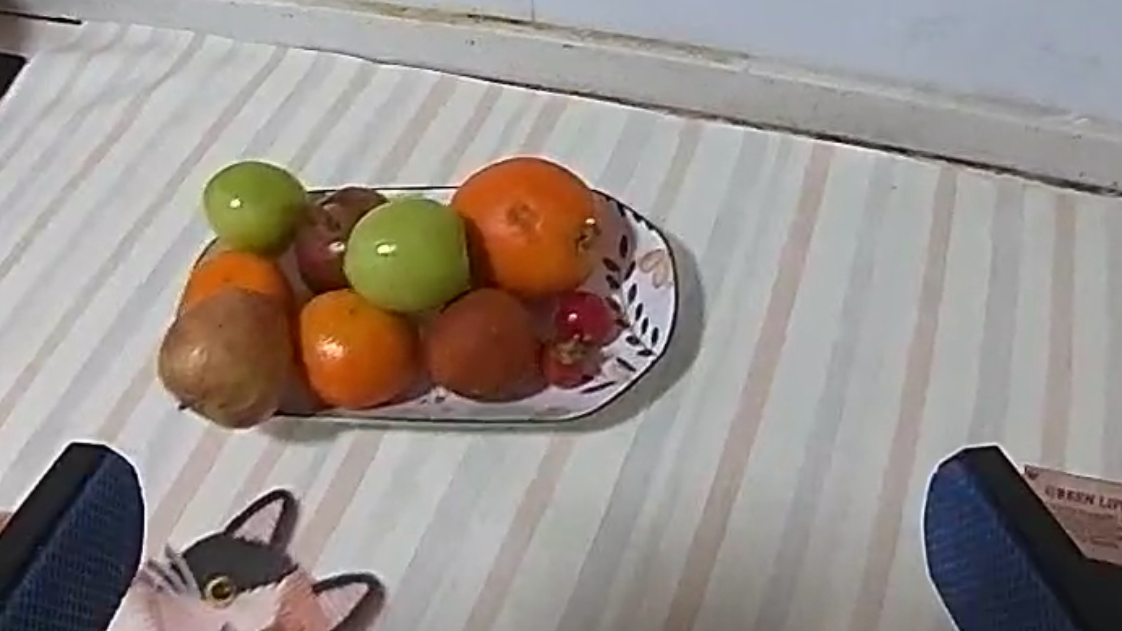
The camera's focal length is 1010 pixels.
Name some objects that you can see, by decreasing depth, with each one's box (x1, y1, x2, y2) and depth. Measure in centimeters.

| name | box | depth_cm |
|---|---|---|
| green fruit | [203, 161, 306, 255] | 54.1 |
| white patterned plate | [306, 193, 679, 427] | 54.0 |
| brown round fruit | [293, 188, 384, 294] | 52.9 |
| orange fruit | [180, 245, 295, 315] | 51.9 |
| small red fruit | [543, 290, 621, 389] | 51.1 |
| orange fruit | [452, 157, 605, 297] | 49.3 |
| orange fruit | [297, 290, 420, 410] | 47.6 |
| brown round fruit | [425, 289, 542, 404] | 47.5 |
| green fruit | [344, 198, 472, 315] | 47.2 |
| brown round fruit | [157, 289, 295, 430] | 44.0 |

